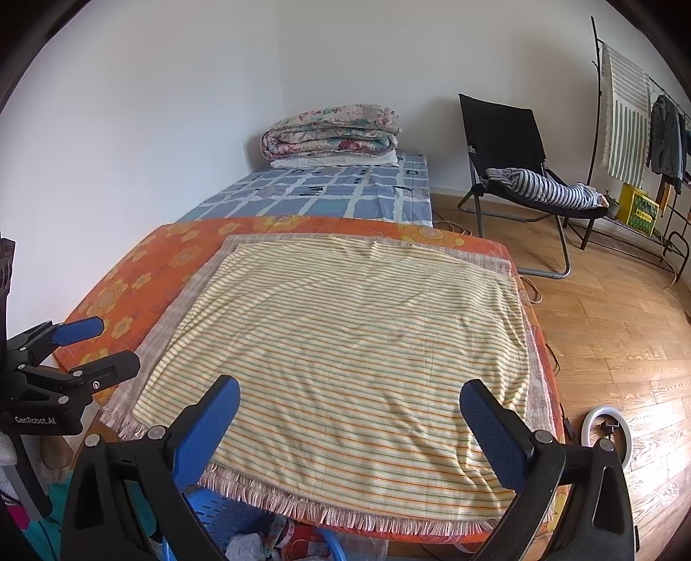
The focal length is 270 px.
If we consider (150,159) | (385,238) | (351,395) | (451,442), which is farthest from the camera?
(150,159)

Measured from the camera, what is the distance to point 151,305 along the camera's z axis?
0.468m

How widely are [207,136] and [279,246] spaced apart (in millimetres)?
955

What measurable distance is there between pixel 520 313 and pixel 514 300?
1.39 inches

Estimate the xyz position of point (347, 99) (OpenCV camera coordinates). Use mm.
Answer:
(3, -1394, 1458)

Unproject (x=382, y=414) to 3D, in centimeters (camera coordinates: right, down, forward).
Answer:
(4.1, 13.2, 28.7)

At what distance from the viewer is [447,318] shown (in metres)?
0.393

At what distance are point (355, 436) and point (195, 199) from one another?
3.949ft

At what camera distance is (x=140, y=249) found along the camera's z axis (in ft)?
2.324

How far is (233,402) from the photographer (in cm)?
10.4

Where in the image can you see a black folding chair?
(513, 164)

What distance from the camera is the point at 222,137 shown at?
1.071 metres

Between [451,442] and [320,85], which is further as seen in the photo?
[320,85]

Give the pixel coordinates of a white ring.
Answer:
[605,436]

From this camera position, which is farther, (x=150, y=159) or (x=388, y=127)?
(x=388, y=127)

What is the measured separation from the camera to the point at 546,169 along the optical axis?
41.98 inches

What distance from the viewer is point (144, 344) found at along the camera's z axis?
37.4 cm

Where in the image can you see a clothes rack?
(598, 93)

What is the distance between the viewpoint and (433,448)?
24.8cm

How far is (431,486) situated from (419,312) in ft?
0.840
